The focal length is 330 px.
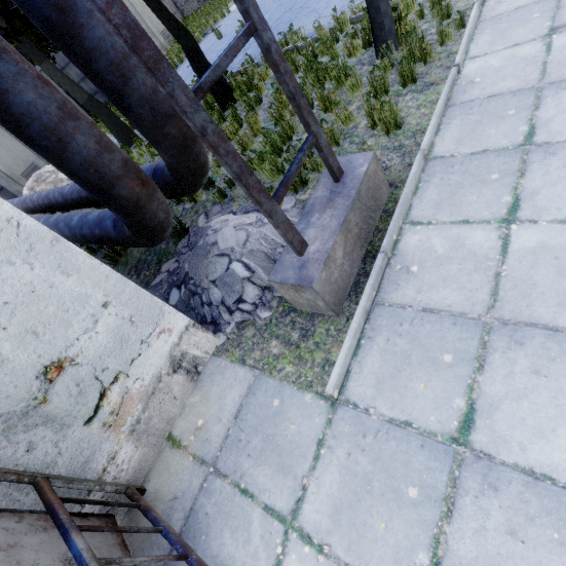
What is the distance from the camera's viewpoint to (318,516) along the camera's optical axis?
2.44 meters

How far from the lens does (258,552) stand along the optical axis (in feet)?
8.34

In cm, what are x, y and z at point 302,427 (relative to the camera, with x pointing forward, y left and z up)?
(289, -18, -128)

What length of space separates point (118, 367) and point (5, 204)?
1623mm

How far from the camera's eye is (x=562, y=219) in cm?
264

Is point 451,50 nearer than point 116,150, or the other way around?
point 116,150

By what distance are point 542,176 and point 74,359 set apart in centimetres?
455

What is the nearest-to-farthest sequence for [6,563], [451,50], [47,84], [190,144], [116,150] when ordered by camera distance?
1. [6,563]
2. [47,84]
3. [116,150]
4. [190,144]
5. [451,50]

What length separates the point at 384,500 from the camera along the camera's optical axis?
2268mm

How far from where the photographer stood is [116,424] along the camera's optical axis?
329 cm

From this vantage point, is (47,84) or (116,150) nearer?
(47,84)

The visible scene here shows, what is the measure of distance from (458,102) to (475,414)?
3.89 m

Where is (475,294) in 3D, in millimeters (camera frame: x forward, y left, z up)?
(2700, -1632, -96)

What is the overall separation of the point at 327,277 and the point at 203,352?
1837 mm

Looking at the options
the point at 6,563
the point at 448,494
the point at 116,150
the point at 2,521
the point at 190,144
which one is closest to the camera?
the point at 448,494

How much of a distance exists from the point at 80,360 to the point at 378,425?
2.61 meters

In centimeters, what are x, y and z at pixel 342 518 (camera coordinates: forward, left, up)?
(235, -44, -170)

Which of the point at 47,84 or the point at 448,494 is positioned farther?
the point at 47,84

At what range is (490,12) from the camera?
4879 millimetres

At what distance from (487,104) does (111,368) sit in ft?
16.7

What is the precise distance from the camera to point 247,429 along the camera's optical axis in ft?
10.5

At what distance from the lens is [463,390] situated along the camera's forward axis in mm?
2363

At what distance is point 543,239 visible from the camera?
2.63 meters
